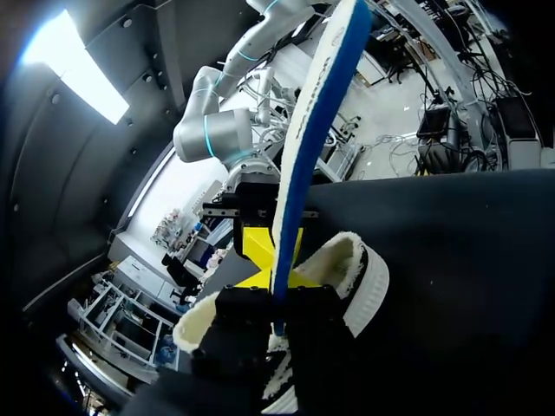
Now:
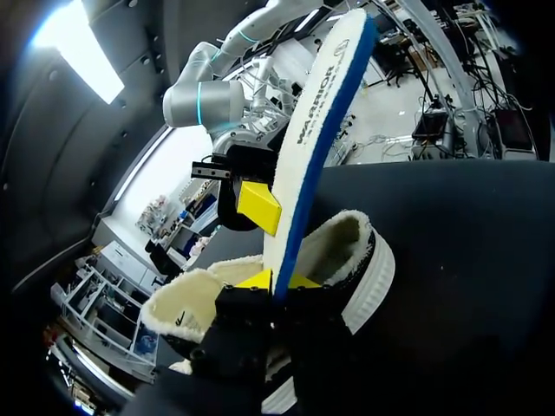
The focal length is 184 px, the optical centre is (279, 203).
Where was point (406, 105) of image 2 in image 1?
[409, 100]
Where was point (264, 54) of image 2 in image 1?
[265, 62]
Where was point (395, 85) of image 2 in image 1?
[397, 81]
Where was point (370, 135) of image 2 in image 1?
[377, 135]
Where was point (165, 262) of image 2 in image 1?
[182, 274]
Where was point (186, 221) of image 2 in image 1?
[202, 233]
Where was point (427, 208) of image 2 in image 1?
[420, 228]
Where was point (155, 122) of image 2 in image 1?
[164, 136]
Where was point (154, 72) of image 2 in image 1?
[158, 89]
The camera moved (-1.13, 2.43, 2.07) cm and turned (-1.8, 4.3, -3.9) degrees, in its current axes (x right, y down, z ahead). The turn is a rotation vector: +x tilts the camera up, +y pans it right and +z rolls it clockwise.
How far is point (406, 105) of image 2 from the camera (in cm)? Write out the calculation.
Match in image 1: (409, 100)
Lens distortion: too large to triangulate
Depth ≈ 163.5 cm
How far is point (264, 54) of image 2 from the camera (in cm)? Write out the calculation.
Match in image 1: (265, 62)
Lens distortion: too large to triangulate
Depth ≈ 401.4 cm
